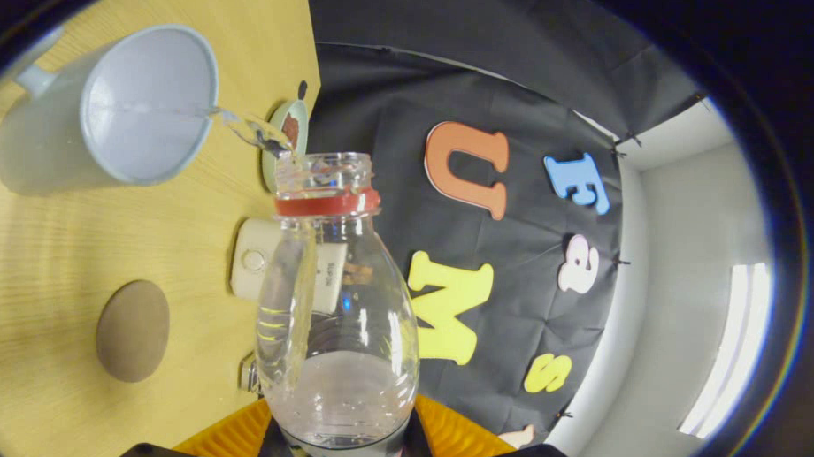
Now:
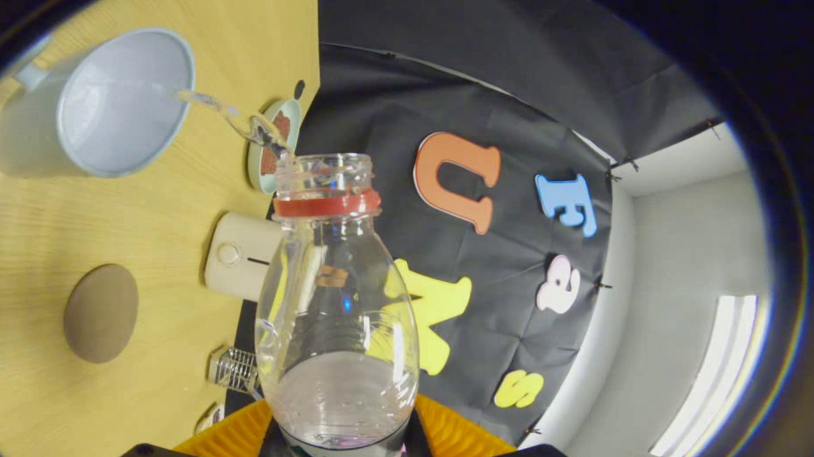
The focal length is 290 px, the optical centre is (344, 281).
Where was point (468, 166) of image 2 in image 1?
[477, 153]
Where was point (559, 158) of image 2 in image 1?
[564, 139]
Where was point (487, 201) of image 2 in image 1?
[499, 187]
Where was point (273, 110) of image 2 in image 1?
[281, 112]
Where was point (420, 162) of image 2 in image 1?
[430, 152]
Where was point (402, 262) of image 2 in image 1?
[422, 253]
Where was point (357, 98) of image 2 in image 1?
[361, 94]
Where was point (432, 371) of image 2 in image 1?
[461, 361]
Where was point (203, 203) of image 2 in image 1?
[224, 211]
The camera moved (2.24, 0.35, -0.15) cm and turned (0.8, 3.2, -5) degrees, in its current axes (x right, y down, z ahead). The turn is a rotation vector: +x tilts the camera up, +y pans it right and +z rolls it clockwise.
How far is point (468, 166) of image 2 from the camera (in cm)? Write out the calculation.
In image 1: (477, 153)
Lens distortion: too large to triangulate
Depth by eye ≈ 81.4 cm
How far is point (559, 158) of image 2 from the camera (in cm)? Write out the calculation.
In image 1: (564, 139)
Lens distortion: too large to triangulate
Depth by eye ≈ 86.5 cm
